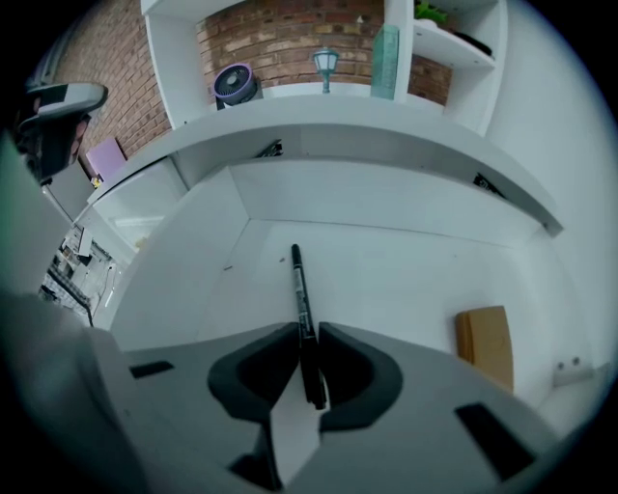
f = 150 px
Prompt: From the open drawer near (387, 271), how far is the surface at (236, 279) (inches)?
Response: 6.0 inches

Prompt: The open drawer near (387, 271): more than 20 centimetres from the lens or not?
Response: no

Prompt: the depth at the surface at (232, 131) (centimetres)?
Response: 6.5 centimetres

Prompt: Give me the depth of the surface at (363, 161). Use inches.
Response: 4.6 inches

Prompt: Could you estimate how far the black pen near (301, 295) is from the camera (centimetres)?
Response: 12.0 centimetres

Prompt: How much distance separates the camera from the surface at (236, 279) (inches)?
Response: 5.4 inches

